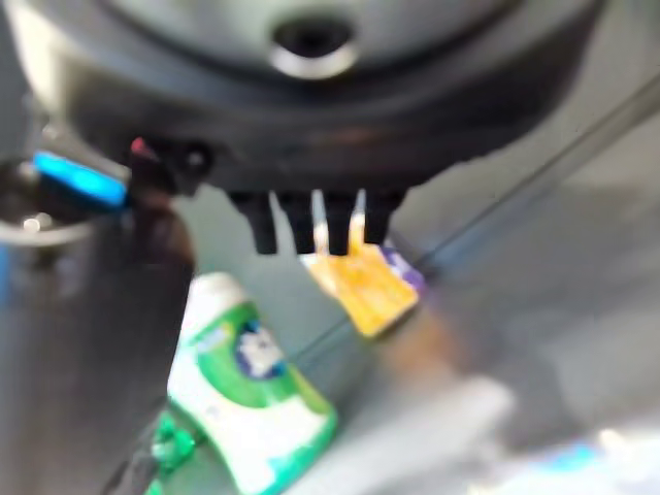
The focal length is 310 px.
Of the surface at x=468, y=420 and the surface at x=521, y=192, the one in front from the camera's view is the surface at x=468, y=420.
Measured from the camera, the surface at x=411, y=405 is 8.4 centimeters away.
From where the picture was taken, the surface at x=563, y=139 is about 21.2 centimeters away.
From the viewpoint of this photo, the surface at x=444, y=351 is 9.9 centimeters away.
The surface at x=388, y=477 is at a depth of 6.5 centimeters.
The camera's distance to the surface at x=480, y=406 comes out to 6.3 centimeters.
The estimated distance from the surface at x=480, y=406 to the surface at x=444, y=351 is 3.7 centimeters.
